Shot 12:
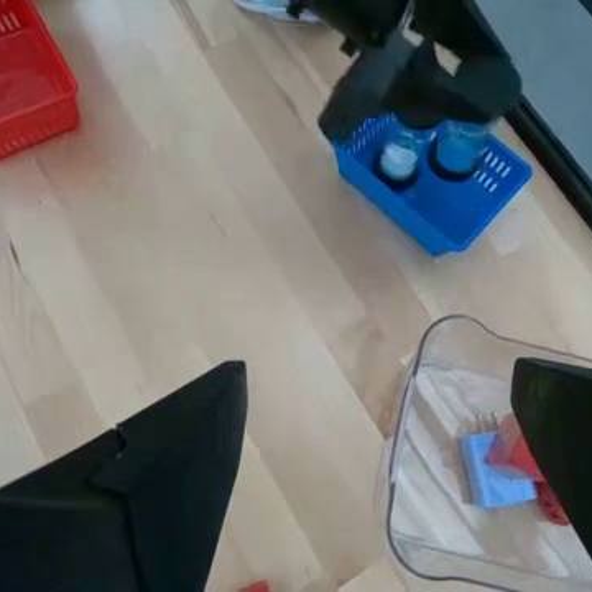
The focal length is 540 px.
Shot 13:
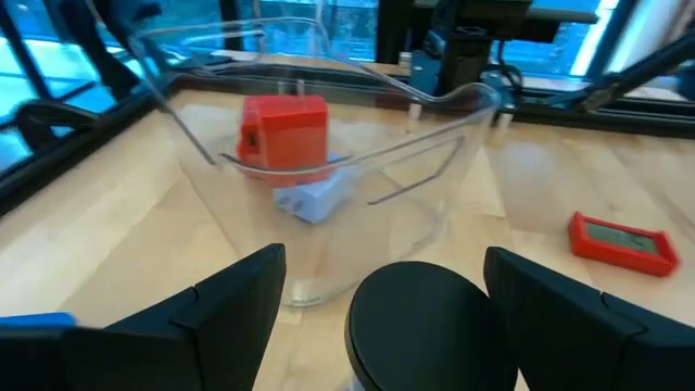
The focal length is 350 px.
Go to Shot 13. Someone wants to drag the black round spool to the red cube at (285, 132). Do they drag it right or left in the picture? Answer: Left.
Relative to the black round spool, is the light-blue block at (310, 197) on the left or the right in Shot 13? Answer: Left.
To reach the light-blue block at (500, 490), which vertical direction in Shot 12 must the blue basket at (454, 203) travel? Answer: Down.
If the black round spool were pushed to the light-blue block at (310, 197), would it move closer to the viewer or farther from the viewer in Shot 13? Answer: Farther.
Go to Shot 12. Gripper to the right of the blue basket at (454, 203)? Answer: No.
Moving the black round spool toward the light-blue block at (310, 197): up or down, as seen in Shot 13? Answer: Up.
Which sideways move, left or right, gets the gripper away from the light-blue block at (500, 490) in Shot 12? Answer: Left.
